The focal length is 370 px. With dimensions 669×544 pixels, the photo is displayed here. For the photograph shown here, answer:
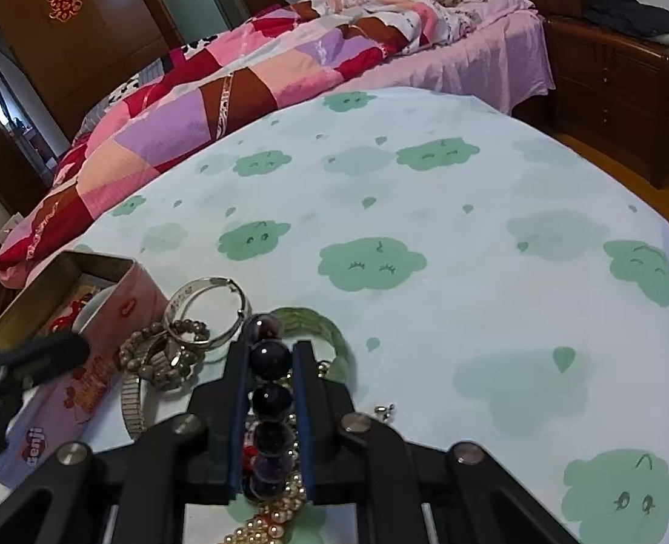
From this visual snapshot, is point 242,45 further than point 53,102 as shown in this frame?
No

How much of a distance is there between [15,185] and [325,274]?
13.086 feet

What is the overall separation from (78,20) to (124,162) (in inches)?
104.77

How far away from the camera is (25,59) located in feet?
6.299

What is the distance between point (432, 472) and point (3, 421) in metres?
0.143

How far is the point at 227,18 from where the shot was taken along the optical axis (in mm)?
3071

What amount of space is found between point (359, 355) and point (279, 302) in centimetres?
7.0

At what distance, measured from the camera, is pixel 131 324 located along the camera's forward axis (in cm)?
23.7

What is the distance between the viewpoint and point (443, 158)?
282mm

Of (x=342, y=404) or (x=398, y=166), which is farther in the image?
(x=398, y=166)

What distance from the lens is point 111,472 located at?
0.191ft

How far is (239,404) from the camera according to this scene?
87 millimetres

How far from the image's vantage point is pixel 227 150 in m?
0.426

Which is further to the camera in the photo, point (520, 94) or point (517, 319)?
point (520, 94)

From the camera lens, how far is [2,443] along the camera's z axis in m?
0.084

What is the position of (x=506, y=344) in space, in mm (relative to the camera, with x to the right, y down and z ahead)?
(86, 35, 168)

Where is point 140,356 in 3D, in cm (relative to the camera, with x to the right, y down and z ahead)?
(-12.5, 5.7, 21.5)
